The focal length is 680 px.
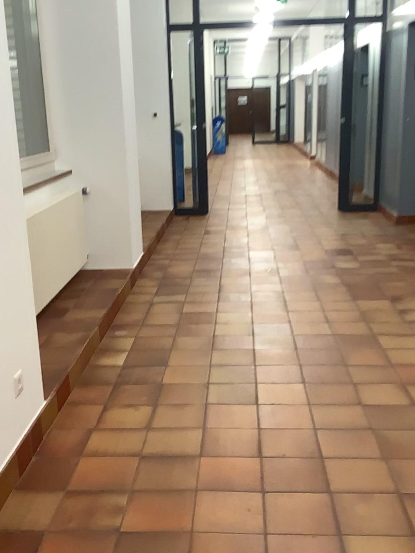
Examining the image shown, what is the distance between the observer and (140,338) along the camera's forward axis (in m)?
4.15

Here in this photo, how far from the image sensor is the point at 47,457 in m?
2.79

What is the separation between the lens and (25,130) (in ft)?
16.0

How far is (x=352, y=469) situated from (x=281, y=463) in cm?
28

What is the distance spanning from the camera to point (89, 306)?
4555mm

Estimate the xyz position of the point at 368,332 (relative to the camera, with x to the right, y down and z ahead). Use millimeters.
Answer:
(986, 342, 4183)

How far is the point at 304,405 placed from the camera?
3.22 m

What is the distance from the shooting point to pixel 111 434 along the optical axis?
2982mm

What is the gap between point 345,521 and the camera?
91.4 inches

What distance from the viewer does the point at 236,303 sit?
4.79 m

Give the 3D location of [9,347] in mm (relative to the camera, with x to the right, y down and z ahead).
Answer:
(-787, 284, 2674)

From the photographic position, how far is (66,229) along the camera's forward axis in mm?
4719

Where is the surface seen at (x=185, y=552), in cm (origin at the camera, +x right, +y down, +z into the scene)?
(-7, 90, 218)
